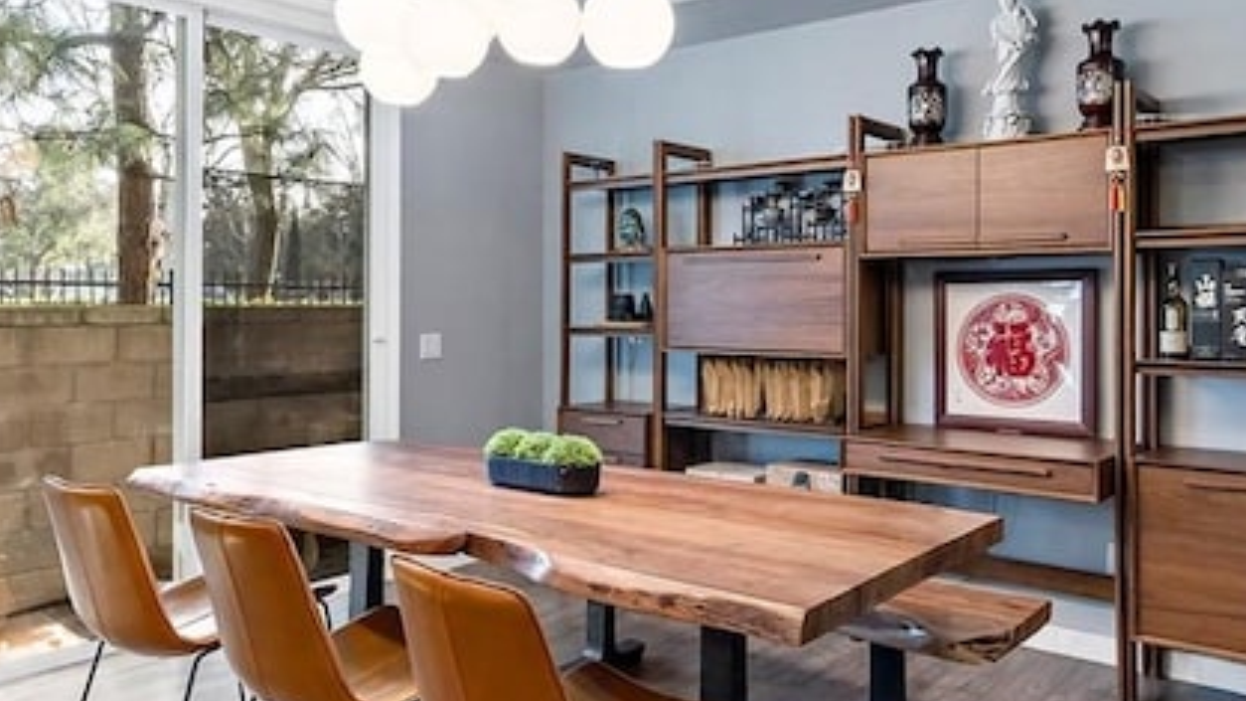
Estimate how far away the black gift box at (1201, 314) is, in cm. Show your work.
Edge pixels: (1204, 257), (1204, 360)
Actual size ~ 32.2 cm
Size in pixels = 360 - 257 = 103 px
Focal length ~ 1030 px
Depth = focal length * actual size / size in pixels = 1030 * 32.2 / 103 = 322.0 cm
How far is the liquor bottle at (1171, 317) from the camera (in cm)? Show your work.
Edge pixels: (1173, 263), (1173, 359)
Actual size ~ 30.3 cm
Size in pixels = 359 - 263 = 96 px
Depth = focal length * actual size / size in pixels = 1030 * 30.3 / 96 = 325.1 cm
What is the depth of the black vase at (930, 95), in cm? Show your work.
Edge pixels: (927, 47), (927, 144)
Actual size ~ 36.3 cm
Size in pixels = 144 - 47 = 97 px
Depth = focal length * actual size / size in pixels = 1030 * 36.3 / 97 = 385.5 cm
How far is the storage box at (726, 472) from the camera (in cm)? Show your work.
Edge pixels: (685, 469), (766, 475)
Actual size ~ 34.2 cm
Size in pixels = sqrt((766 - 685)**2 + (475 - 469)**2) = 81 px
Depth = focal length * actual size / size in pixels = 1030 * 34.2 / 81 = 434.9 cm
